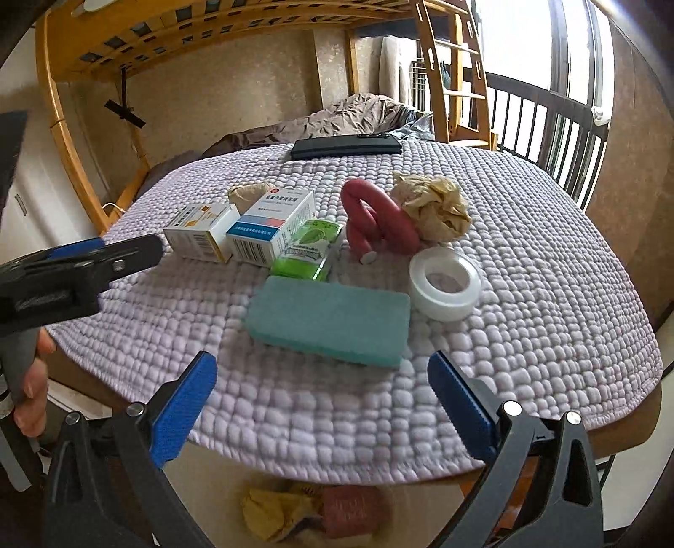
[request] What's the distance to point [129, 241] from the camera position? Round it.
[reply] About 10cm
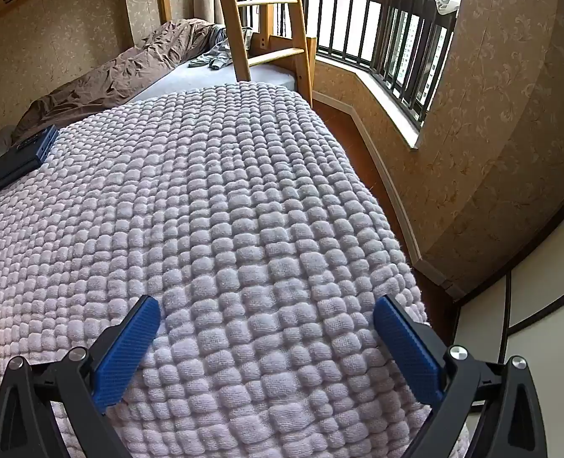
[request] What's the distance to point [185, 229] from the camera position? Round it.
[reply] About 13cm
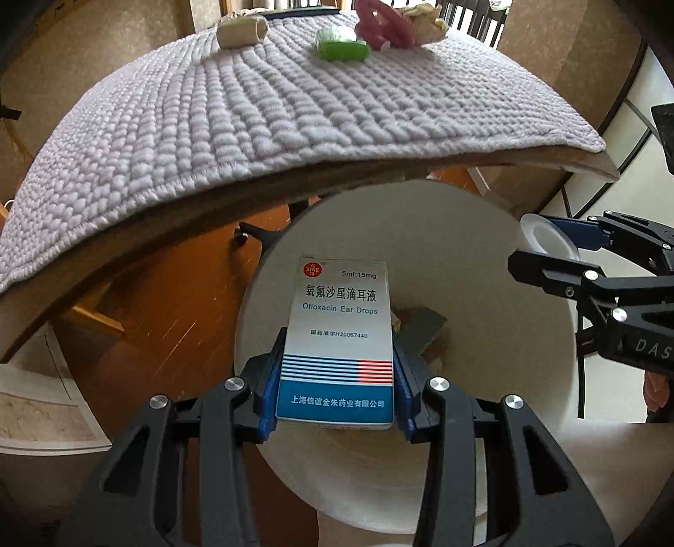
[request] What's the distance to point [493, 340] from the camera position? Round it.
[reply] About 25cm
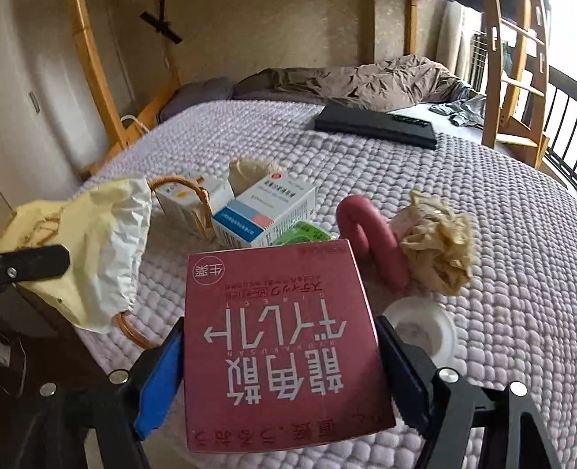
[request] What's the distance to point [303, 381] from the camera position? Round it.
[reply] About 8cm
